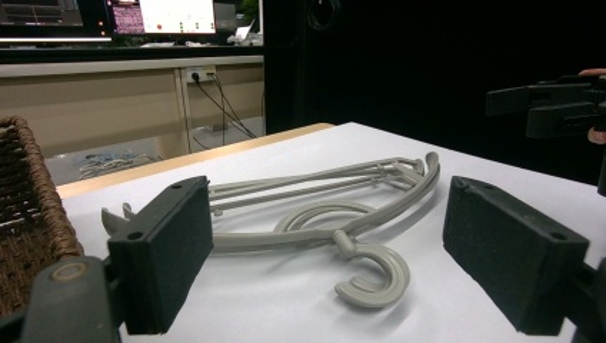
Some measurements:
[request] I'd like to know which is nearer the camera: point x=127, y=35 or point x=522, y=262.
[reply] point x=522, y=262
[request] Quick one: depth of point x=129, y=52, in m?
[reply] around 1.34 m
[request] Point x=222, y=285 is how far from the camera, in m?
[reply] around 0.28 m
